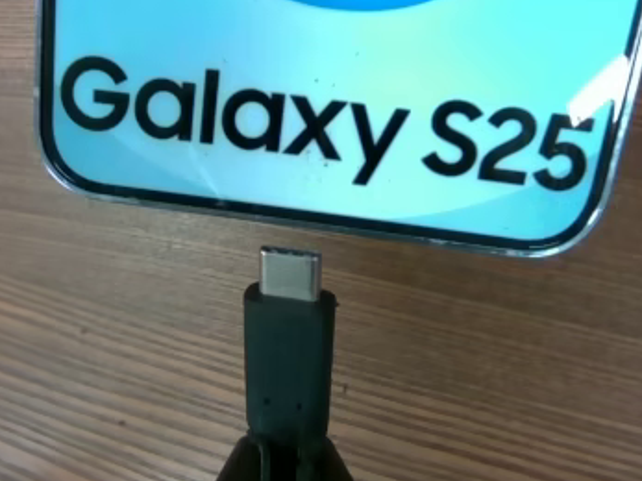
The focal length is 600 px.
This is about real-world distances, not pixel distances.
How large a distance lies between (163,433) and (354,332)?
0.375 feet

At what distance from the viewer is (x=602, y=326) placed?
0.25 meters

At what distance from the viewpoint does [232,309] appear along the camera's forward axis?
0.30m

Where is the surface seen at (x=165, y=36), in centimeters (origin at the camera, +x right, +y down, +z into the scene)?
(-1.8, -2.4, 6.9)

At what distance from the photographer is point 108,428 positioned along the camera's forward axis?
1.027 ft

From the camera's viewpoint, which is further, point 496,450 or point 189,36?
point 496,450

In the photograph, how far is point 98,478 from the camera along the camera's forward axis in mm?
313

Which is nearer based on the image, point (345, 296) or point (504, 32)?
point (504, 32)

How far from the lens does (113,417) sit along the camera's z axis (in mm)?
312

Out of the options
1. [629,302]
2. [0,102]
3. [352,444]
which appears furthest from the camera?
[0,102]

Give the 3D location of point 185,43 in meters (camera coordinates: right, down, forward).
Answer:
(-0.016, -0.023, 0.069)

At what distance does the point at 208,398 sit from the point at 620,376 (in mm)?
187

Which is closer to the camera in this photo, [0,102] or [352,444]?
[352,444]

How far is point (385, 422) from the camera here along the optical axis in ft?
0.90

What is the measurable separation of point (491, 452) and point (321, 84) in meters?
0.23

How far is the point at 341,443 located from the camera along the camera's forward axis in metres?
0.28

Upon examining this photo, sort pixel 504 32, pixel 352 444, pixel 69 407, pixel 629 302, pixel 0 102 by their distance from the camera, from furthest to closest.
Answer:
pixel 0 102, pixel 69 407, pixel 352 444, pixel 629 302, pixel 504 32

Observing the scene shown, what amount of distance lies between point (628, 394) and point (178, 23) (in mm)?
246

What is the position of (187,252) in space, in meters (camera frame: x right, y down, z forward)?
(-0.068, 0.006, 0.304)

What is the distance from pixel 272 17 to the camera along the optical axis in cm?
6.7

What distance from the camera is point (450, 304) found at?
270mm

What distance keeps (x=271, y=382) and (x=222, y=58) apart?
4.4 centimetres

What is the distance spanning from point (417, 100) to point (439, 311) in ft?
0.70
